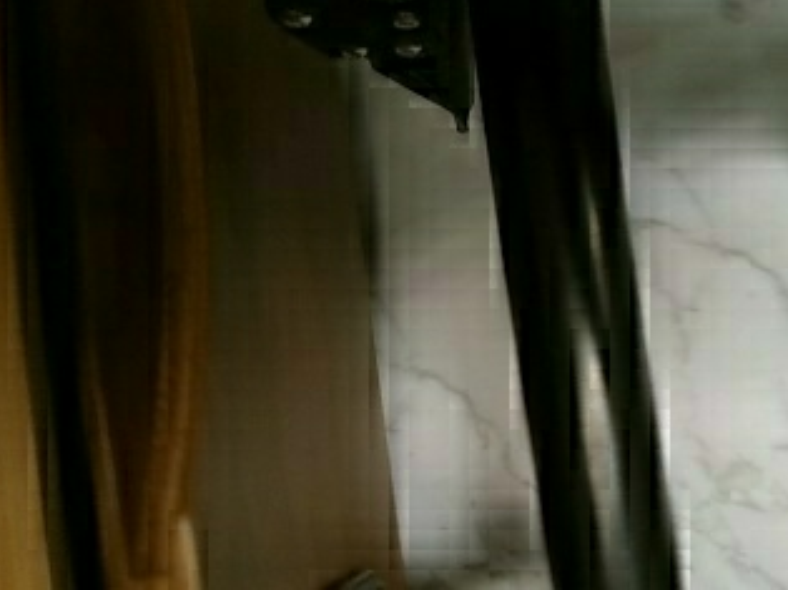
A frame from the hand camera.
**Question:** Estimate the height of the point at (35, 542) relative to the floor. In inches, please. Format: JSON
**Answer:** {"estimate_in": 5.0}

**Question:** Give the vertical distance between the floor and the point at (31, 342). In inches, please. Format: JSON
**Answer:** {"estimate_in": 4.9}

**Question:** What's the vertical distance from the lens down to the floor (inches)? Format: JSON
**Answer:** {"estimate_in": 8.0}

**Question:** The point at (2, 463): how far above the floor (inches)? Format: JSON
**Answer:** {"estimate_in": 5.1}

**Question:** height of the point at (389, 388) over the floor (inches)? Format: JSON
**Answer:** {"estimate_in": 0.0}

